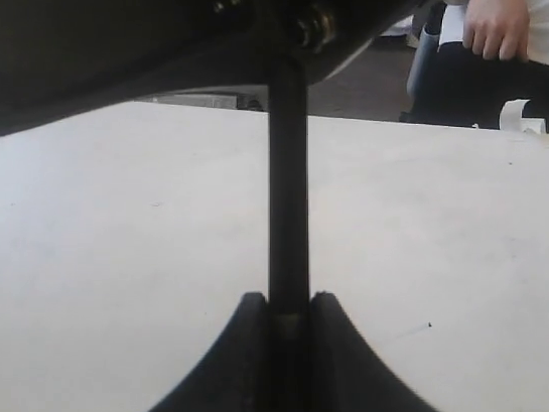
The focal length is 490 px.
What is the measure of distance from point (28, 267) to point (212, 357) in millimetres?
291

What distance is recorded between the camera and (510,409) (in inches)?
11.67

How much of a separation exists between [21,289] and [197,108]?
8.48 inches

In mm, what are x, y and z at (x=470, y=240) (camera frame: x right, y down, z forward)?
(151, 26, 380)

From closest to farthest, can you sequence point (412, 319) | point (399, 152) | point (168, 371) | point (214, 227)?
point (168, 371)
point (412, 319)
point (214, 227)
point (399, 152)

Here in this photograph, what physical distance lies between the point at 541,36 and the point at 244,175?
0.575 m

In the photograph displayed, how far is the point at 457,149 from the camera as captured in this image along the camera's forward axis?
450mm

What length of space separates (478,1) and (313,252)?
0.536 metres

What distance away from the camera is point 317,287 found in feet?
1.121

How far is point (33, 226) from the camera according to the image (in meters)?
0.356

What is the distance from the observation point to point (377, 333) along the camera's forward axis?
322mm

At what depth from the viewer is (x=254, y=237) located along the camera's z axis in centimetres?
36.5

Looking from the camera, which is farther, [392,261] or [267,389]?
[392,261]

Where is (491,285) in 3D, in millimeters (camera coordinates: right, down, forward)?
(155, 57, 354)

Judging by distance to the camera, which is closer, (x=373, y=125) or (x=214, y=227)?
(x=214, y=227)

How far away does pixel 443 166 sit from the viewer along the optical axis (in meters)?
0.433

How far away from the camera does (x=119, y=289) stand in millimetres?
328

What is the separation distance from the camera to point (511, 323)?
1.098 ft

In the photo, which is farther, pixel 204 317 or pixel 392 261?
pixel 392 261

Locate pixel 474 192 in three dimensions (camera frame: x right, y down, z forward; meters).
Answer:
(0.169, -0.011, 0.415)

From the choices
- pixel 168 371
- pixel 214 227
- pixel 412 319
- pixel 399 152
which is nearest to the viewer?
pixel 168 371

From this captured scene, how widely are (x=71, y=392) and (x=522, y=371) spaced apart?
0.270 m

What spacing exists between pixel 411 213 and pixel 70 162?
0.275 meters
